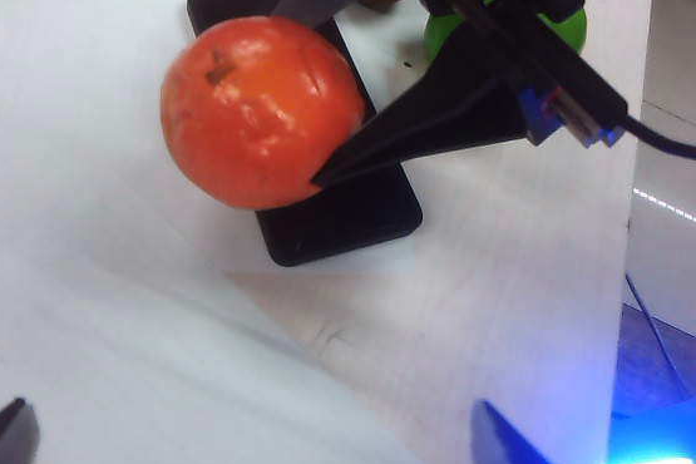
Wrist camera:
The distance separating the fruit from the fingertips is 0.11 m.
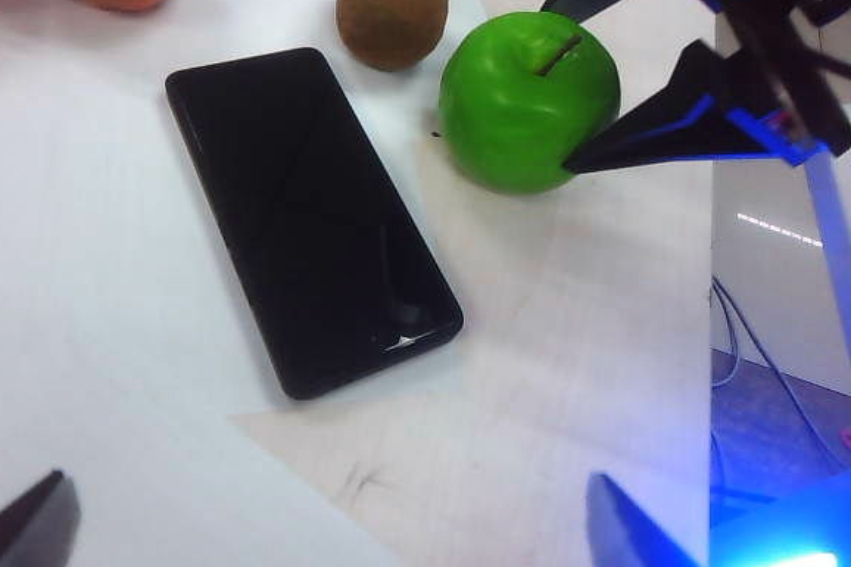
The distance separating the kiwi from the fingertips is 0.27 m.
